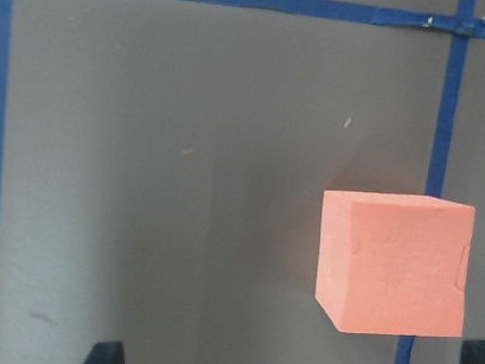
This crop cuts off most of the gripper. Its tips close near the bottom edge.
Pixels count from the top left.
Along where the gripper points, the separation between its tips and the orange block is 10.2 cm.
The lateral correction needed for the orange block is to the right.
To line the gripper up with the orange block in its own frame, it must move 0.6 cm up.
